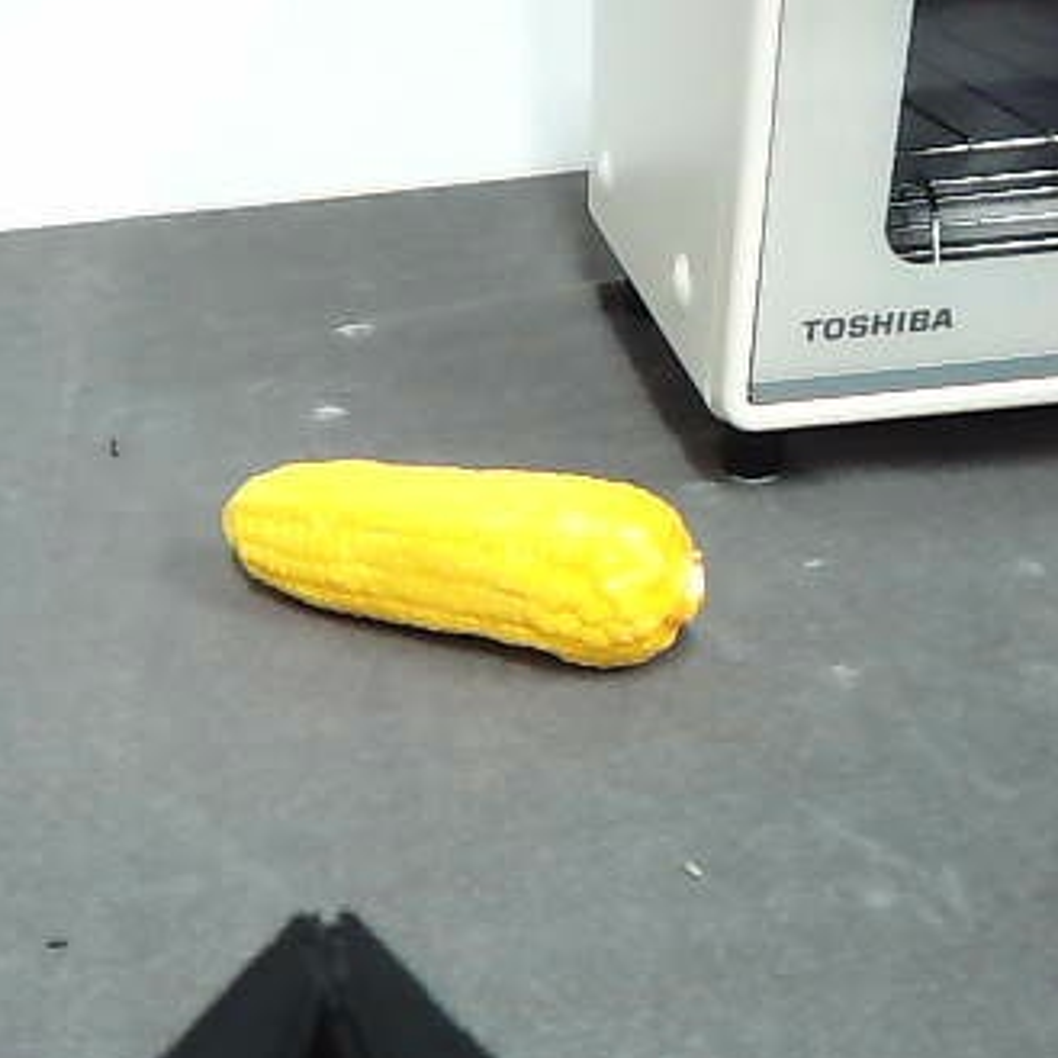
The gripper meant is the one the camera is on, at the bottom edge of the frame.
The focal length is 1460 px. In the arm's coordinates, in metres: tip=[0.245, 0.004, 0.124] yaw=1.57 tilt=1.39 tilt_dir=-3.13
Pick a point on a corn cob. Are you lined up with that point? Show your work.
Corn cob: pixel (464, 561)
Going straight down, the gripper lands: below the picture
Offset right in the picture ≈ 0.029 m
Offset up in the picture ≈ 0.230 m
Picture right, in the arm's axes = (cos(yaw), sin(yaw)) = (cos(1.57), sin(1.57)) = (0.001, 1.000)
Picture up, in the arm's axes = (-sin(yaw), cos(yaw)) = (-1.000, 0.001)
Move = offset right × picture right + offset up × picture up = 0.029 × (0.001, 1.000) + 0.230 × (-1.000, 0.001) = (-0.230, 0.029) m
Target = tip + move = (0.245, 0.004) + (-0.230, 0.029) = (0.015, 0.033) m
Length of the move = √((-0.230)² + 0.029²) = 0.232 m
Lined up (within 0.02 m)? 0.232 ≥ 0.02, so no
